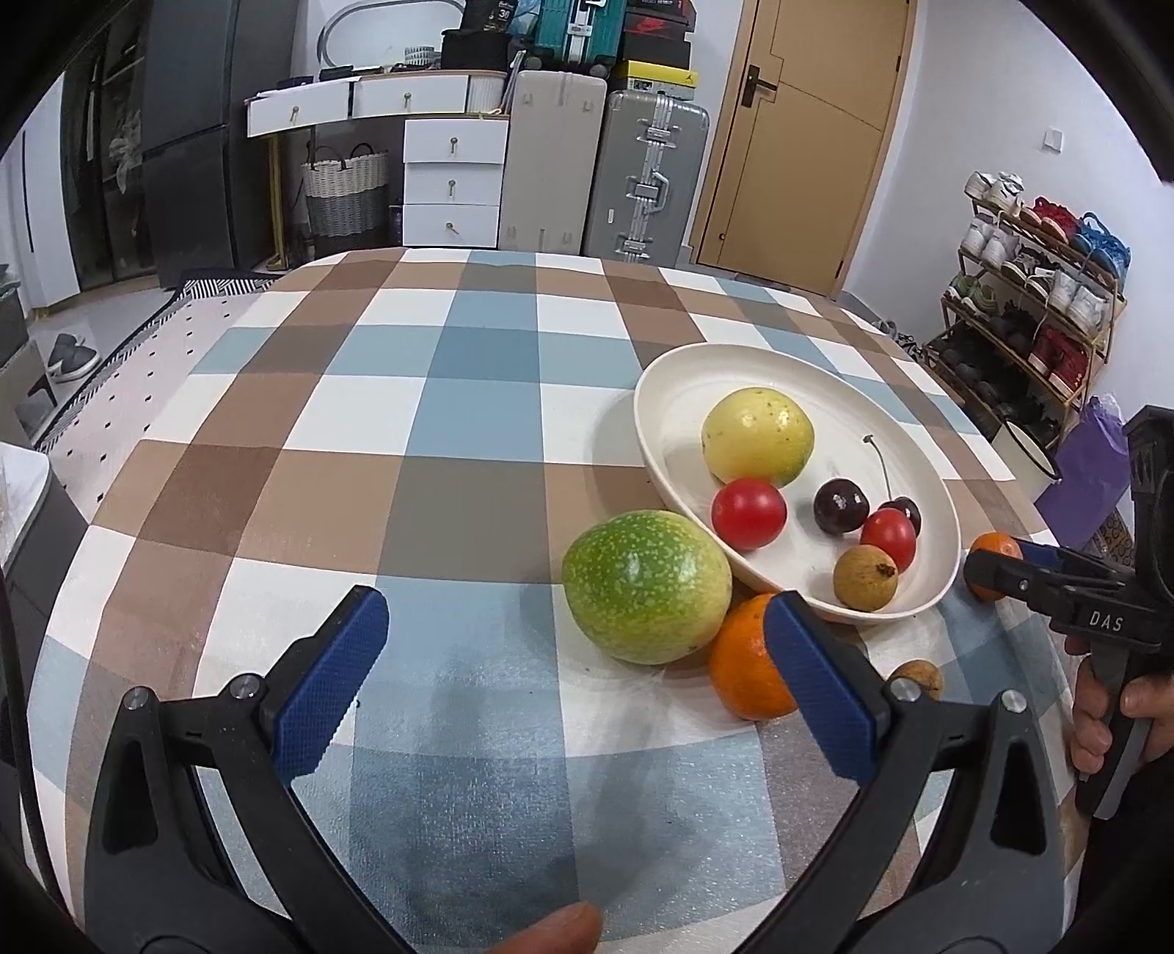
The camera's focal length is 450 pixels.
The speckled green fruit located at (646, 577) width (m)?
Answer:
0.048 m
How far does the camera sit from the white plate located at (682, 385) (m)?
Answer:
0.253 m
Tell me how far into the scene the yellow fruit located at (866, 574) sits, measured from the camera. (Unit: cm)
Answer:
15.0 cm
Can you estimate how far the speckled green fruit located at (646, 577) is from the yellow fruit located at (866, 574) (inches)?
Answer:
4.1 in
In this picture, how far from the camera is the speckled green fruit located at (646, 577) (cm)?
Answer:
11.9 cm
